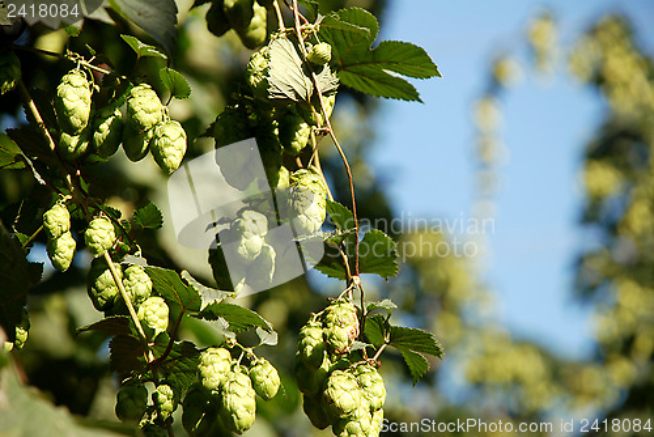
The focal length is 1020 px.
Length of the straight line joining the green leaf at (374, 60) and the green hop cone at (306, 202)?
4.1 in.
What's the minimum gripper opening that fits around the green hop cone at (306, 202)?
0.8 in.
Say the depth of the green leaf at (374, 60).
24.3 in.
Before I go further, how long is the green hop cone at (306, 202)?
1.4 in.
